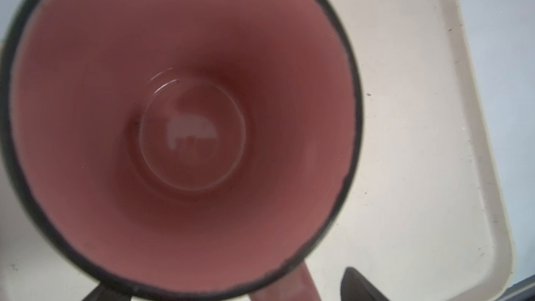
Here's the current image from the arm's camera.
fingertips to the pink cup seen at 181,113 along approach axis = 8.9 cm
the pink cup seen at 181,113 offset from gripper (L/R) = left: 3.3 cm
wrist image vertical delta from the gripper axis to the pink cup seen at 181,113 = up: 3.3 cm
